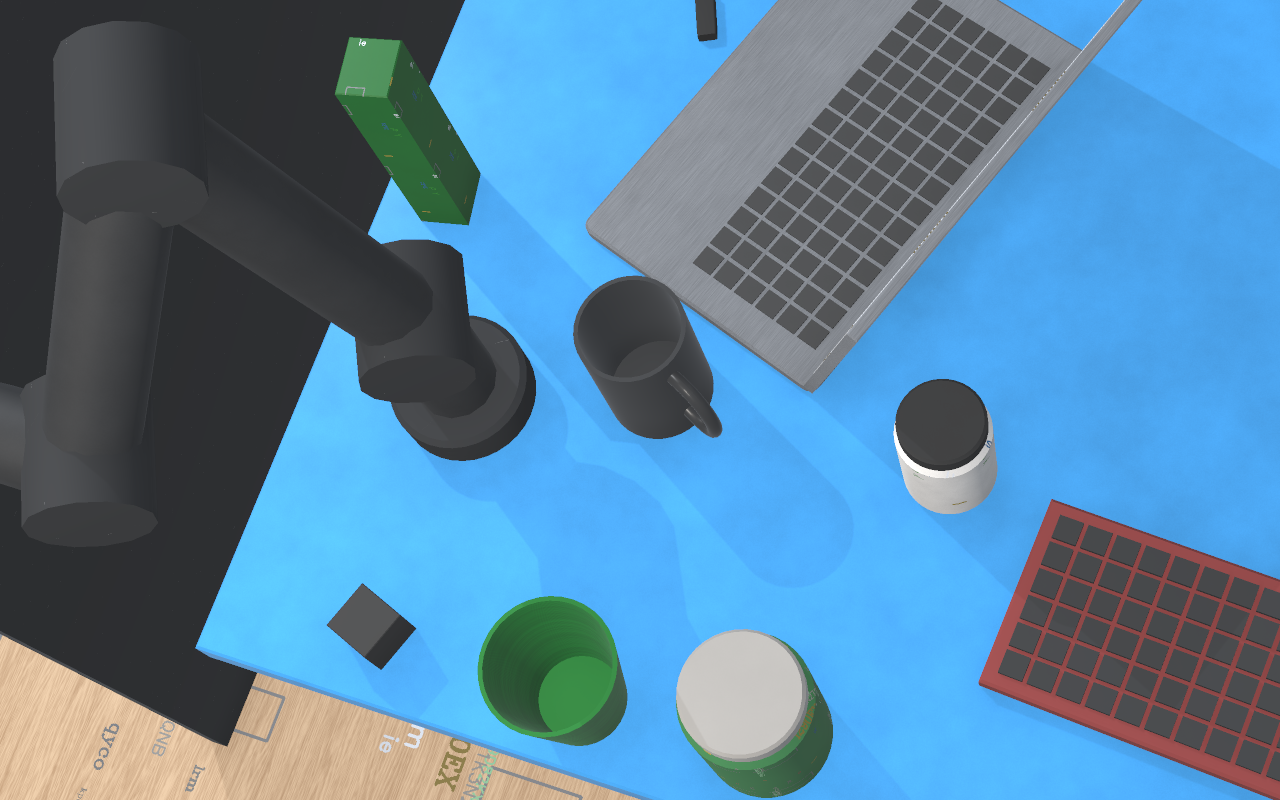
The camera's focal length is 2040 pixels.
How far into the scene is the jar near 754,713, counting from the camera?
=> Estimated at 1.20 metres.
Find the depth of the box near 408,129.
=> 1.36 metres from the camera.
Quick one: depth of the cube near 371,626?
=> Roughly 1.36 metres from the viewpoint.
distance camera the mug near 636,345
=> 1.42 metres, roughly.
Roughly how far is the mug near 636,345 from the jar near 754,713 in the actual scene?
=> About 0.32 metres.
